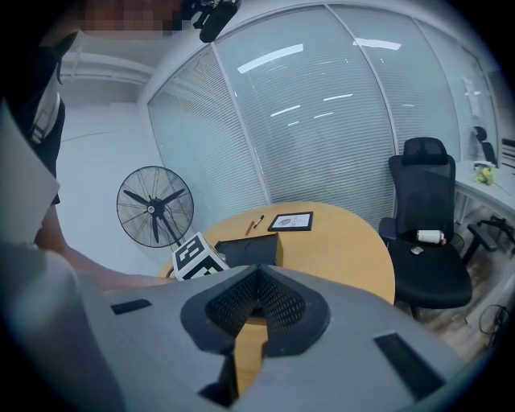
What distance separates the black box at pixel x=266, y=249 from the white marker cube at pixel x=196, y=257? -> 239 mm
